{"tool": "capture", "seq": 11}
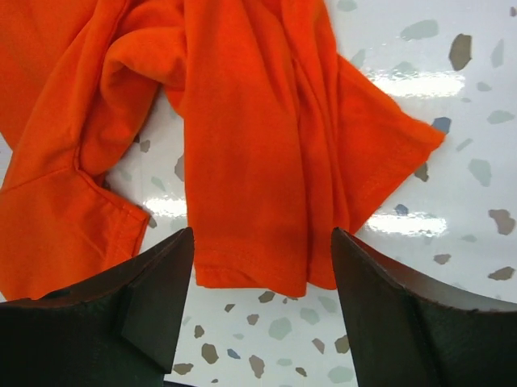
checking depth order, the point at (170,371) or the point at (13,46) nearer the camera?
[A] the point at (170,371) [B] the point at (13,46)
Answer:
[A] the point at (170,371)
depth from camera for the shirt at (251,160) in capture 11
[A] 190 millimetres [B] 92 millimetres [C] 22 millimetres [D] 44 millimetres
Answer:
[A] 190 millimetres
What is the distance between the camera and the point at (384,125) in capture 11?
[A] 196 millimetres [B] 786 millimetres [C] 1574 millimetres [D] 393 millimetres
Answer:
[A] 196 millimetres
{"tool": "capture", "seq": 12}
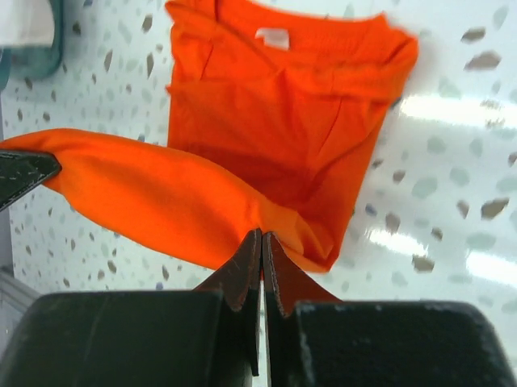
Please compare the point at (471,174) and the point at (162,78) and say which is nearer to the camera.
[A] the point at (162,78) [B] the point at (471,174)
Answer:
[B] the point at (471,174)
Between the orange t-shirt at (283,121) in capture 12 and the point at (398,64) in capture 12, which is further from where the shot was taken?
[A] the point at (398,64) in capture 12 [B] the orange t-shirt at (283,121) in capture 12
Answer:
[B] the orange t-shirt at (283,121) in capture 12
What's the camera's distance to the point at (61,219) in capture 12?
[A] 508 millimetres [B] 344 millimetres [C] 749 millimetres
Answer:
[A] 508 millimetres
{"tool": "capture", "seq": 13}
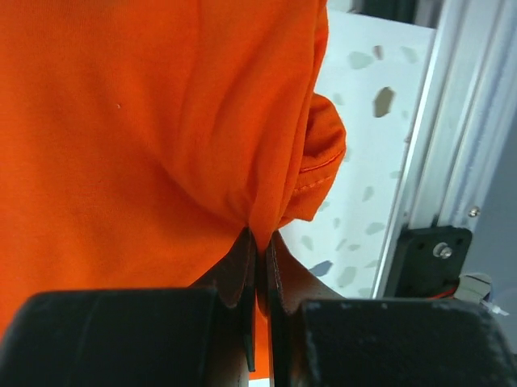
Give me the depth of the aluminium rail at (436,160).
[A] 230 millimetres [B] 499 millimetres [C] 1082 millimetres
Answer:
[A] 230 millimetres
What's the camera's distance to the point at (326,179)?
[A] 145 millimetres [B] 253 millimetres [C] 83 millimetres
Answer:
[A] 145 millimetres
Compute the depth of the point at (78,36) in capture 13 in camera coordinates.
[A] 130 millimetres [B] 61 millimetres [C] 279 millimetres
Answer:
[A] 130 millimetres
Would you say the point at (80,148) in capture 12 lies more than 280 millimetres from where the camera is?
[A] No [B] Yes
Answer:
[A] No
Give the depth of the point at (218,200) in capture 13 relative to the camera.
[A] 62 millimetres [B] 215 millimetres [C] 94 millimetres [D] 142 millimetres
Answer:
[D] 142 millimetres
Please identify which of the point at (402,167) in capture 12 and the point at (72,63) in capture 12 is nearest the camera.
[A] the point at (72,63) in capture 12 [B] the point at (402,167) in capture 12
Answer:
[B] the point at (402,167) in capture 12
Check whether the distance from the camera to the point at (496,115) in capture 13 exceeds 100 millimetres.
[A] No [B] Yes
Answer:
[B] Yes
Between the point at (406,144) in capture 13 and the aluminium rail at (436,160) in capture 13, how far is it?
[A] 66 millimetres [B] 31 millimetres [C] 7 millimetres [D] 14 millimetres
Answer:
[B] 31 millimetres
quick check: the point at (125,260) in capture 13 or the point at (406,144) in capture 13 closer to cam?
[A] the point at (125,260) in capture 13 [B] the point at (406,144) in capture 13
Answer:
[A] the point at (125,260) in capture 13
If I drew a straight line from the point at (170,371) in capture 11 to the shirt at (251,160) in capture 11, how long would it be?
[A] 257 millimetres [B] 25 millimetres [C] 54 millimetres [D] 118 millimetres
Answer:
[D] 118 millimetres
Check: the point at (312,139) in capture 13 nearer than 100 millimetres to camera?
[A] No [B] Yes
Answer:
[A] No
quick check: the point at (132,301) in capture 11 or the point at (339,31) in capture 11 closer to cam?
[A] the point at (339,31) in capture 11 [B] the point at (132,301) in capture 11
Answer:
[B] the point at (132,301) in capture 11
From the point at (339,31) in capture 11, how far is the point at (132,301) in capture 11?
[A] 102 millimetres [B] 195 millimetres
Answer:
[B] 195 millimetres
